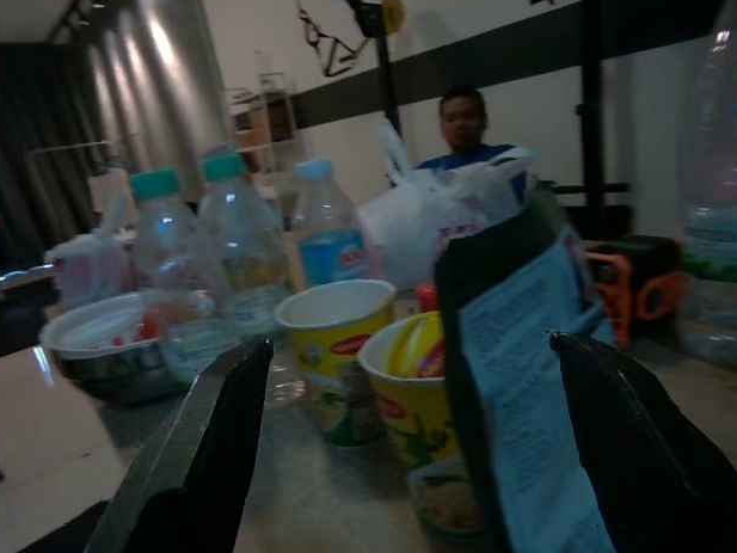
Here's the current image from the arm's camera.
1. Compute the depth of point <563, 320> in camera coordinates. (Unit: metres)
0.207 m
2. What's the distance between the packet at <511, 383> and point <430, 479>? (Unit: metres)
0.090 m
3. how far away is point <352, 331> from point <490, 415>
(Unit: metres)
0.136 m
